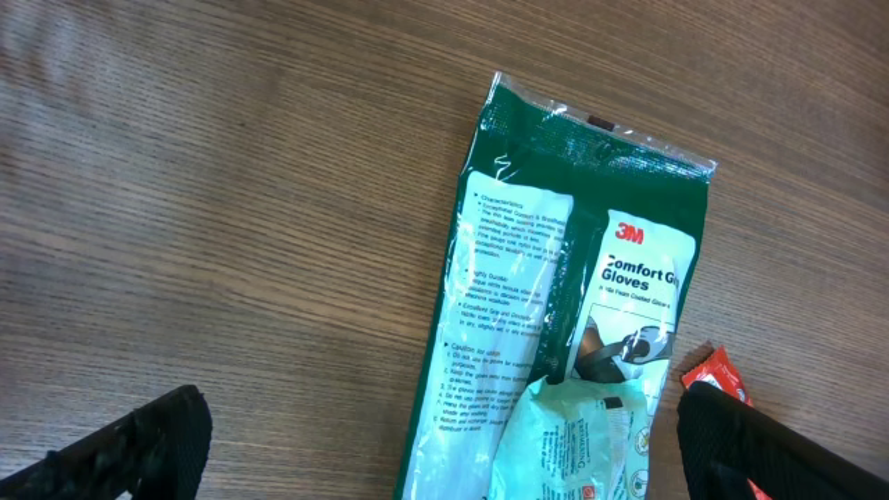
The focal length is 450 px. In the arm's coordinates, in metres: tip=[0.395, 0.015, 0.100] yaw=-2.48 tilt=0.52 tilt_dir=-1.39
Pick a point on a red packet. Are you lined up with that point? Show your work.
Red packet: pixel (714, 372)
Spot straight below the gripper: (381, 326)
Error right in the image ~ 0.184 m
Error up in the image ~ -0.033 m
Image right, in the arm's axes = (cos(yaw), sin(yaw)) = (cos(-2.48), sin(-2.48)) = (-0.789, -0.614)
Image up, in the arm's axes = (-sin(yaw), cos(yaw)) = (0.614, -0.789)
Move = error right * image right + error up * image up = 0.184 * (-0.789, -0.614) + (-0.033) * (0.614, -0.789) = (-0.165, -0.087) m
Goal = tip + move = (0.395, 0.015) + (-0.165, -0.087) = (0.230, -0.072) m
Length of the move = sqrt((-0.165)**2 + (-0.087)**2) = 0.187 m
Lined up (within 0.02 m)? 0.187 >= 0.02, so no
